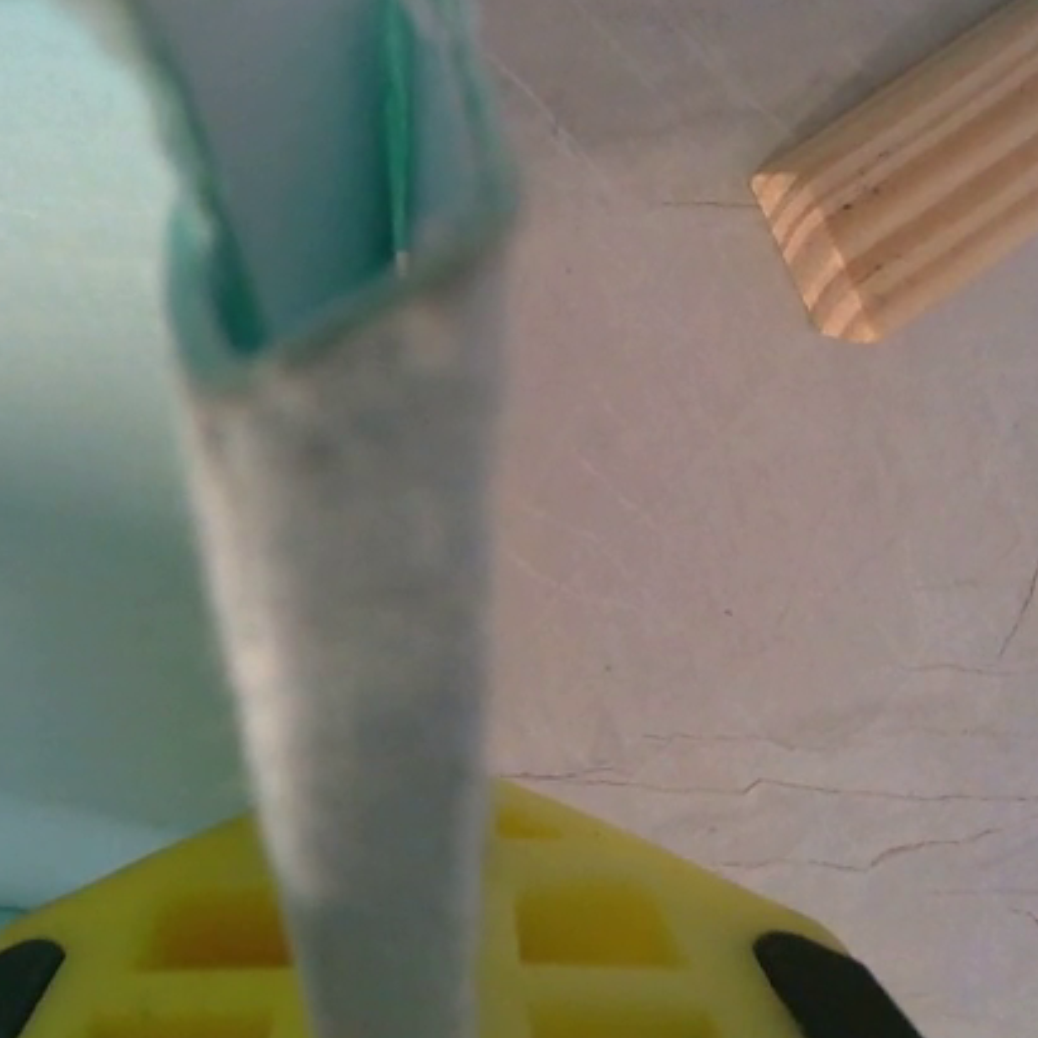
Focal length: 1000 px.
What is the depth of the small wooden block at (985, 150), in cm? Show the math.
Physical size ≈ 3.1 cm
Endpoints: (925, 59), (1037, 230)
Apparent size = √((1037 - 925)² + (230 - 59)²) = 204 px
Depth = focal length · physical size / apparent size = 1000 · 3.1 / 204 = 15.2 cm
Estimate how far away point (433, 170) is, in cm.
13.6
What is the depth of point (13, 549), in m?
0.128
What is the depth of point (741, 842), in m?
0.183
